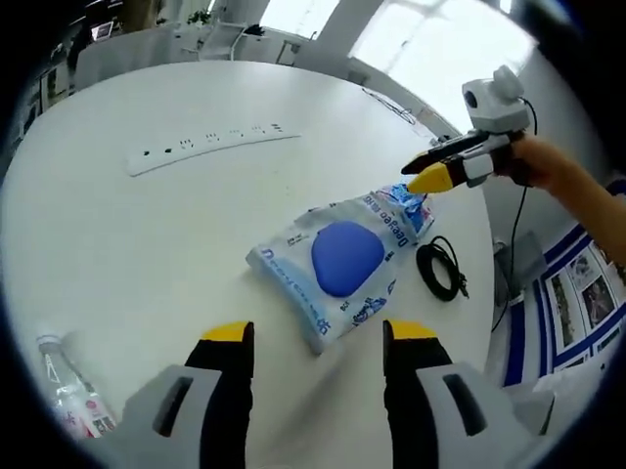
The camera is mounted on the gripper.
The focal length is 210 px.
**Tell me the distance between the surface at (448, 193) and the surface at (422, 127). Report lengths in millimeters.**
1000 mm

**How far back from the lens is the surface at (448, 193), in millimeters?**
575 mm

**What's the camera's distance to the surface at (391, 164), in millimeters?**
464 mm

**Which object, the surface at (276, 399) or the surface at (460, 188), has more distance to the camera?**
The surface at (460, 188)

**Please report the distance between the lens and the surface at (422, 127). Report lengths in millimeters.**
1249 mm

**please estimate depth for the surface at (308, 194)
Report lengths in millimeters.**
271 mm

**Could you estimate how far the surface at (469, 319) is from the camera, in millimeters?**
278 mm

